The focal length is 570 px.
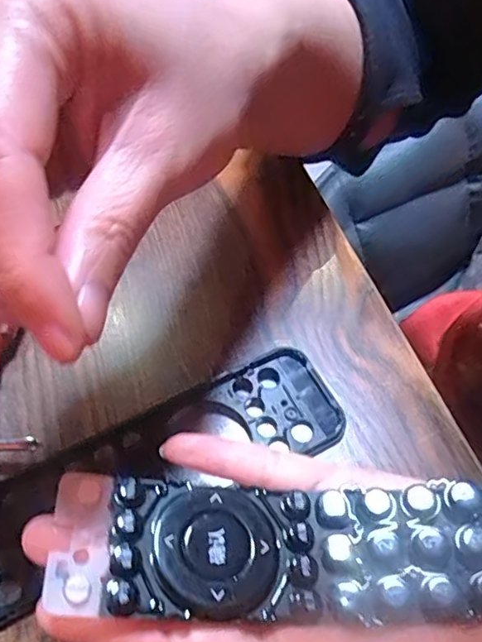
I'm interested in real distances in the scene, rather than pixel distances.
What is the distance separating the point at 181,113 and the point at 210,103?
10 millimetres

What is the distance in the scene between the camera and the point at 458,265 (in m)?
0.65

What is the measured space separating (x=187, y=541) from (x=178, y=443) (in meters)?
0.03

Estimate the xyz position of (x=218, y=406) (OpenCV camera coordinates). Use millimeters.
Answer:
(-10, 36, 228)

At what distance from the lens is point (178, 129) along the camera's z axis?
139 mm

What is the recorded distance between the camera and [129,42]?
0.430 feet

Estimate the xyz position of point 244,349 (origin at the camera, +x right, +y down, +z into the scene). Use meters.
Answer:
(0.001, 0.014, 0.252)

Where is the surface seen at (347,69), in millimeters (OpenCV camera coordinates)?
(44, -105, 260)

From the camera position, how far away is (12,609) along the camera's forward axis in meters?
0.18

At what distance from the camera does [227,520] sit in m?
0.15

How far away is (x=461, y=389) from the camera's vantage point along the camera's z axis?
392 millimetres

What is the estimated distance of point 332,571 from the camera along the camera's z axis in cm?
15.5

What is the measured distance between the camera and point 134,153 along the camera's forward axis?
5.28 inches

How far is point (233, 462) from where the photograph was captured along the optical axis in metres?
0.17

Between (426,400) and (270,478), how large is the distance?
95mm

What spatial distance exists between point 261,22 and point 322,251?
12.8cm
